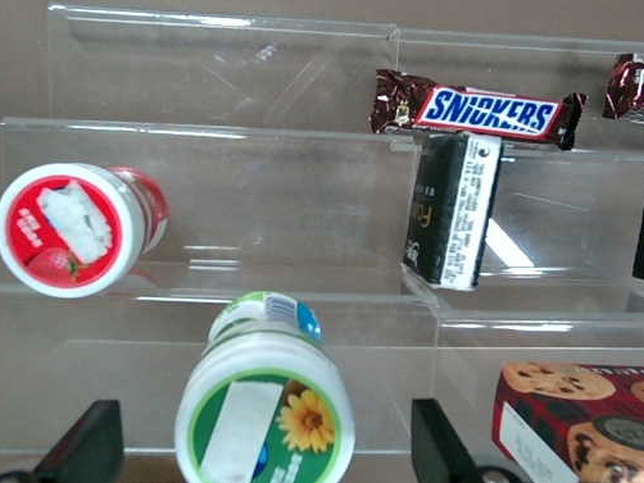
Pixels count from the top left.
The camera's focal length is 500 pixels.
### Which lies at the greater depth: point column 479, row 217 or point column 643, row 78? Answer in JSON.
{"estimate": "point column 643, row 78"}

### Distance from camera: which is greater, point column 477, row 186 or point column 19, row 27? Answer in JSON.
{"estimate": "point column 19, row 27"}

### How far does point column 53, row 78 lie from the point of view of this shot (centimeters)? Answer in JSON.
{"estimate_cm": 33.8}

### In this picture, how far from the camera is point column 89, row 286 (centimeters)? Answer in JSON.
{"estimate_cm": 19.5}

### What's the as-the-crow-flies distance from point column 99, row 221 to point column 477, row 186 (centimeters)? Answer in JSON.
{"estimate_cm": 16.8}

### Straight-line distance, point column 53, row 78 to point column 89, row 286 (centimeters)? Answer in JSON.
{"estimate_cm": 21.8}

